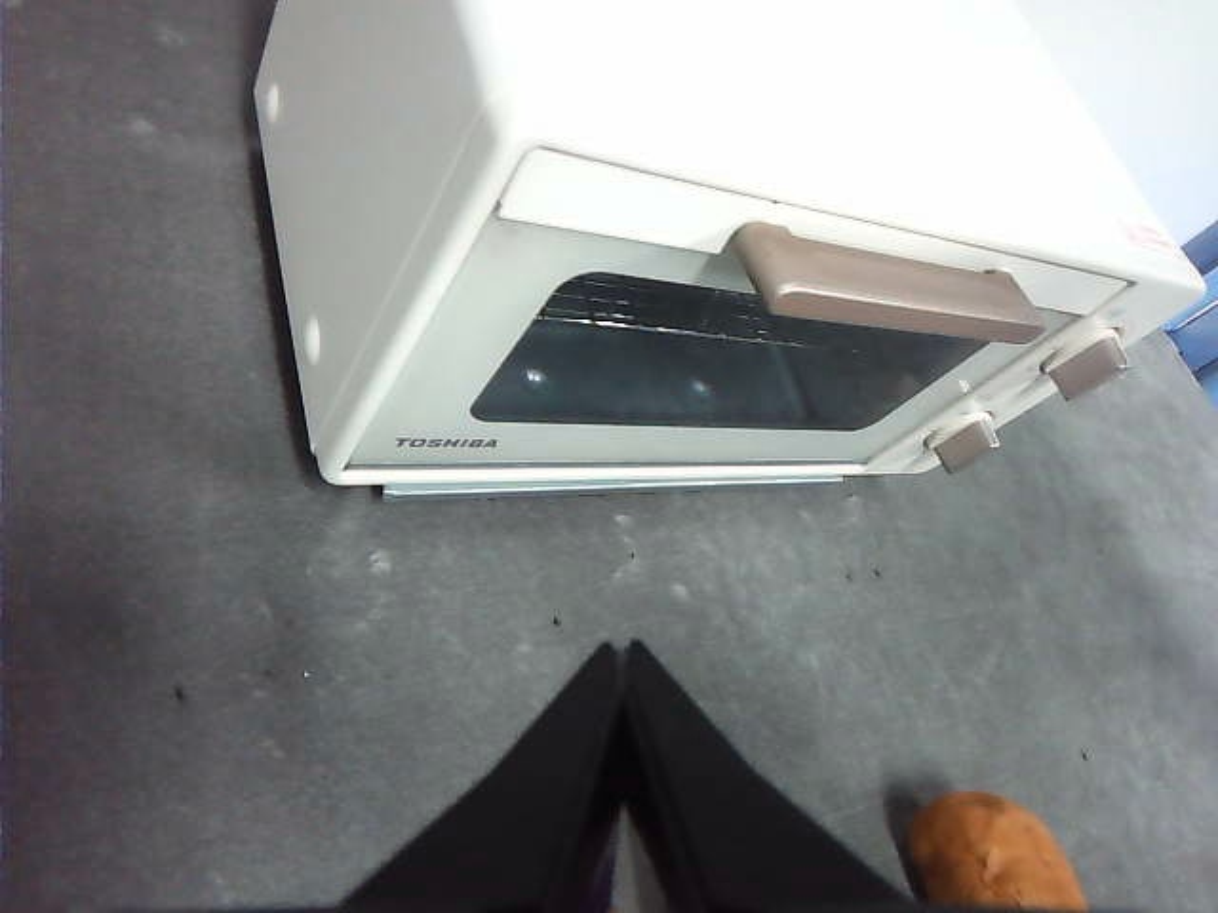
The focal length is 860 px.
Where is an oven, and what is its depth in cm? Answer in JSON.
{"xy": [724, 250], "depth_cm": 26.0}
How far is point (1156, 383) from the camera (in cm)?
86.3
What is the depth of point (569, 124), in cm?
20.2
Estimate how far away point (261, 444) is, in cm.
34.8
